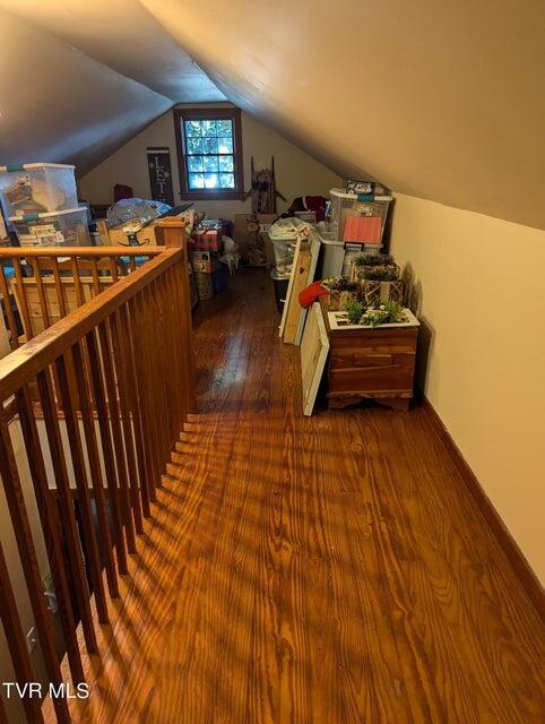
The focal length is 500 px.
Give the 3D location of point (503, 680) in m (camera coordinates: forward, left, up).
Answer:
(1.30, -0.60, -0.83)

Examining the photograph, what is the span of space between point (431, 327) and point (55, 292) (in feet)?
6.60

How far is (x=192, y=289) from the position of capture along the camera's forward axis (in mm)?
4879

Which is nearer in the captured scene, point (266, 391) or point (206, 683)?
point (206, 683)

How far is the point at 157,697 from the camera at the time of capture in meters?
1.28

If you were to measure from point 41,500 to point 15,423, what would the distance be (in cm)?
151

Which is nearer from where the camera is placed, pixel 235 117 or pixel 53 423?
pixel 53 423

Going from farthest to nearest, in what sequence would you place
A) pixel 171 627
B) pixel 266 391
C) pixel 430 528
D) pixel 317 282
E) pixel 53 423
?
pixel 317 282 → pixel 266 391 → pixel 430 528 → pixel 171 627 → pixel 53 423

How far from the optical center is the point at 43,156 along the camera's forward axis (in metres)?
5.00

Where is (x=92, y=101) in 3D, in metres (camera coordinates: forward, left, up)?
(4.59, 1.65, 2.39)

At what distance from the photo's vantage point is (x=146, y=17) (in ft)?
9.50

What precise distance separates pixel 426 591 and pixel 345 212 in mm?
2723

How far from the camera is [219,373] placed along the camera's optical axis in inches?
128

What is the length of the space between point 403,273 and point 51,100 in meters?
3.12

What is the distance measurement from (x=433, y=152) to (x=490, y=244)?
59 centimetres

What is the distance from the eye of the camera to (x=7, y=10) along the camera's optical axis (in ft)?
8.90

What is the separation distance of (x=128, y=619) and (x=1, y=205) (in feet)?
11.1

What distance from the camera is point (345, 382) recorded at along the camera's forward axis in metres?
2.63

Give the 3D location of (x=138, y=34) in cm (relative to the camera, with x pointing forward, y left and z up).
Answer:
(329, 88, 215)

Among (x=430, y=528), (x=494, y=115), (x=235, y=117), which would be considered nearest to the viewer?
(x=494, y=115)

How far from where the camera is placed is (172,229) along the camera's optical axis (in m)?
2.33

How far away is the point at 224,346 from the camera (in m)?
3.77

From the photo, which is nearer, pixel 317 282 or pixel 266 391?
pixel 266 391
